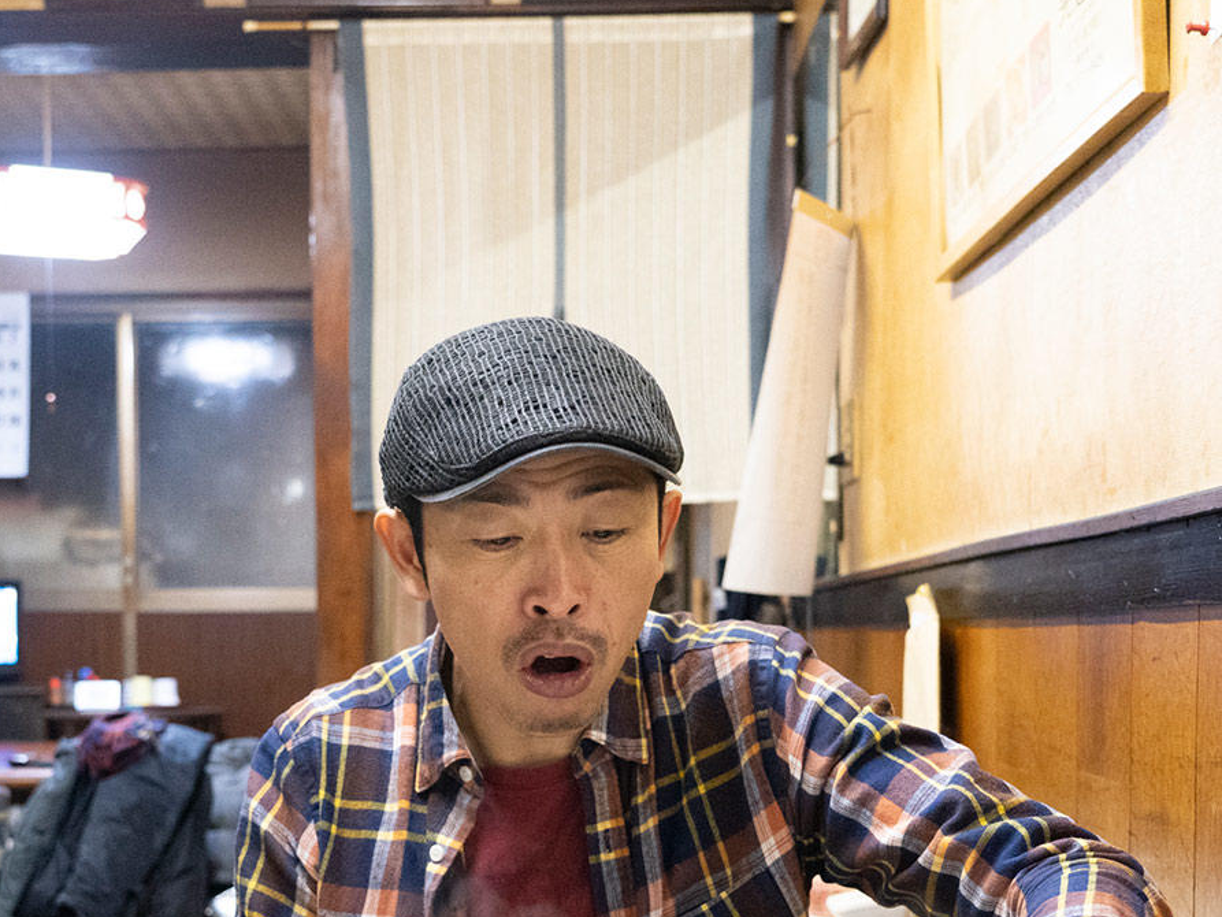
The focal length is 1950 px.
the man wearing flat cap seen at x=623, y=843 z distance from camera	1.5 m
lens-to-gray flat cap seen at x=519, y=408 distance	1.3 m
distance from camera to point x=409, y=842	1.5 m
